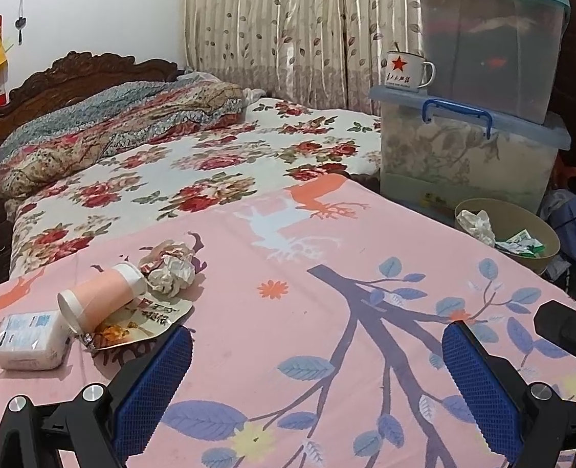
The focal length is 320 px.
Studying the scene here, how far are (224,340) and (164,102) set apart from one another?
173.7 centimetres

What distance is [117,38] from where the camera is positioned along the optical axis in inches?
68.02

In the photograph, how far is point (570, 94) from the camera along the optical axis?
0.813 m

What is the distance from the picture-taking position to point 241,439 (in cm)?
19.2

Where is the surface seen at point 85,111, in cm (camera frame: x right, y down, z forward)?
(-126.7, -75.3, 153.5)

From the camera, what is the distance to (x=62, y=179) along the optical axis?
3.435 feet

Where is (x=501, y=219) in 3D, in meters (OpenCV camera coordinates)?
(0.438, -0.034, 0.541)

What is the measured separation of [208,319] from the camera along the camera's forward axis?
304 millimetres

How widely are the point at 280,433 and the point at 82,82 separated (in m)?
2.359

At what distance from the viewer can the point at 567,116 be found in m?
0.861

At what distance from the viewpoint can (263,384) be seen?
23.5 cm

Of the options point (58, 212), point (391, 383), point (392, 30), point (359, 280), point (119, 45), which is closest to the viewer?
point (391, 383)

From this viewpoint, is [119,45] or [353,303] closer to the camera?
[353,303]

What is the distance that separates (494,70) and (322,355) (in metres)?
0.654

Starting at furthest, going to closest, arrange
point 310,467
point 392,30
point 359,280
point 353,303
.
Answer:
point 392,30 → point 359,280 → point 353,303 → point 310,467

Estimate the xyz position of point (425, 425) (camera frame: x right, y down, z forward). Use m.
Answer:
(0.101, 0.145, 0.189)

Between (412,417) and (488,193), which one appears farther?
(488,193)

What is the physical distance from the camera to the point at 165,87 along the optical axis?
1889 mm

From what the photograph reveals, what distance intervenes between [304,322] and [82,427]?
10.04 inches

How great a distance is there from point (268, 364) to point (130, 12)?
2.569 meters

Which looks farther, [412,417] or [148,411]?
[412,417]

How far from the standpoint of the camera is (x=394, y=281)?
1.126ft

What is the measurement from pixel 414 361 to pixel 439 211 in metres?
0.522
